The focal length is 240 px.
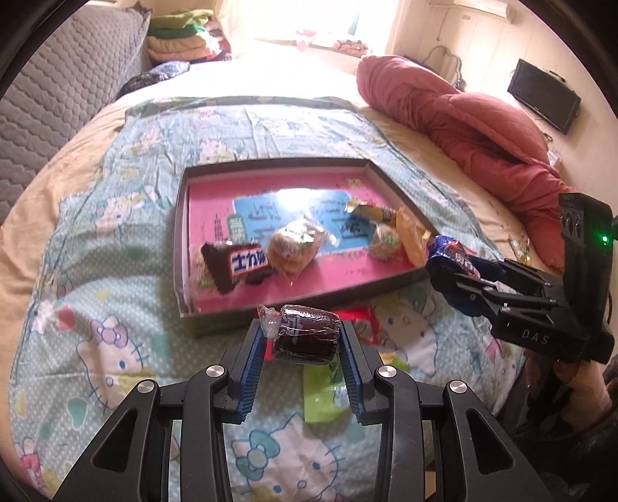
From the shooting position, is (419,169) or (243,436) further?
(419,169)

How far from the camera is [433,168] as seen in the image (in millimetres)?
509

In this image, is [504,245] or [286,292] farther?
[504,245]

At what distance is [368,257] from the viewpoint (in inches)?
10.53

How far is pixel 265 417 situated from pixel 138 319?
0.441ft

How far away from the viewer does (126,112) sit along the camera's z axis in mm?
395

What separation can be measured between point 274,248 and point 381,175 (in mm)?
245

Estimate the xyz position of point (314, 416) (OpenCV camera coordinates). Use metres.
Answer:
(0.008, 0.115, 0.154)

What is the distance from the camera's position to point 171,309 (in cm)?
19.1

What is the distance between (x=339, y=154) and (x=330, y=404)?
0.427m

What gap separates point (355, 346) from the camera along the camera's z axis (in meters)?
0.095

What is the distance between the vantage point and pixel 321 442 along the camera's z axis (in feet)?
0.466

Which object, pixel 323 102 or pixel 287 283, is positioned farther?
pixel 323 102

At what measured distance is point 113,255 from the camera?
20.4cm

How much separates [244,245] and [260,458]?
0.544 ft

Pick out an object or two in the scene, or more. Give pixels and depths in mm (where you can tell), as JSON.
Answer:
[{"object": "green wrapper", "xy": [321, 394], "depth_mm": 168}, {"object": "cartoon-cat bedsheet", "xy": [116, 348], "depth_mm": 142}, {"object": "brown chocolate bar", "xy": [241, 267], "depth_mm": 173}, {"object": "shallow cardboard tray", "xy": [301, 301]}, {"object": "red quilt", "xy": [483, 128], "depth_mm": 481}]

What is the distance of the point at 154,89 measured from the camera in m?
0.616

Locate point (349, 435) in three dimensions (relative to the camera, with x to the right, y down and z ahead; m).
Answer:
(0.035, 0.133, 0.149)
